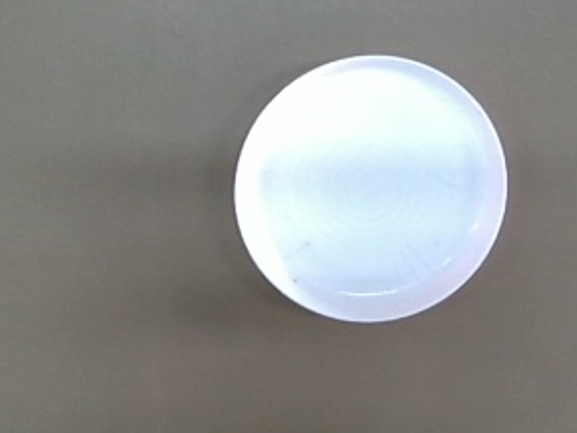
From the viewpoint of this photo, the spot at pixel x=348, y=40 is 52 centimeters away.
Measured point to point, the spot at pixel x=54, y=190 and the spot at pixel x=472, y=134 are 29 centimeters apart.
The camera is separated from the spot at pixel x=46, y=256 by 55 centimeters.
